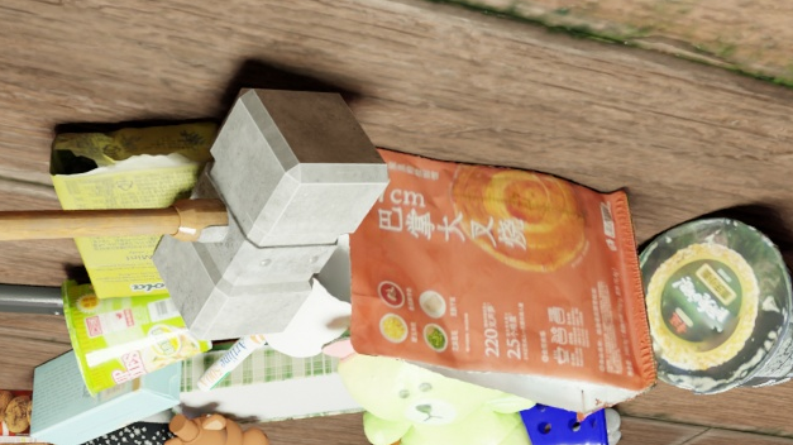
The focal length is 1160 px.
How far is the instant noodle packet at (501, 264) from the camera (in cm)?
81.3
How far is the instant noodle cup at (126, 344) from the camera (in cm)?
96.2
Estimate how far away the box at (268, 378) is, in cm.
112.8
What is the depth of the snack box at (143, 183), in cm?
85.0
